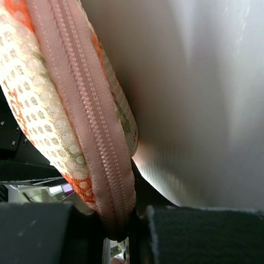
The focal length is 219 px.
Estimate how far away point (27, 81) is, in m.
0.067
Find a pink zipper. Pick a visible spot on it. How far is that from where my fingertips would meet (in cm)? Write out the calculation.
Where the fingertips would meet: at (114, 165), depth ≈ 14.9 cm
Pink zipper: at (85, 110), depth ≈ 6.9 cm
Ahead = object depth − fingertip depth = 6.9 − 14.9 = -8.0 cm
Right of the fingertips ≈ -0.7 cm
Down from the fingertips ≈ -2.8 cm
Total distance = √(ahead² + right² + down²) = √((-8.0)² + (-0.7)² + (-2.8)²) = 8.5 cm
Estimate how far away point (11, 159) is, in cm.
20.0
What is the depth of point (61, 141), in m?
0.070
